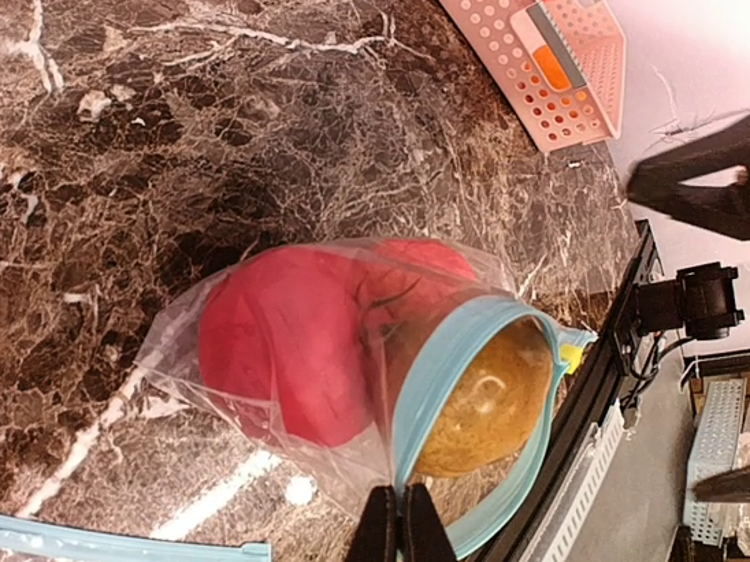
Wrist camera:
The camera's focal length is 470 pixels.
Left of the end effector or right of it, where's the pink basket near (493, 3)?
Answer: right
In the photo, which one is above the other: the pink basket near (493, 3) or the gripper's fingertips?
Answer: the pink basket near (493, 3)
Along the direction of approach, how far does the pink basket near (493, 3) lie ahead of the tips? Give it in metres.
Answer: ~0.337 metres
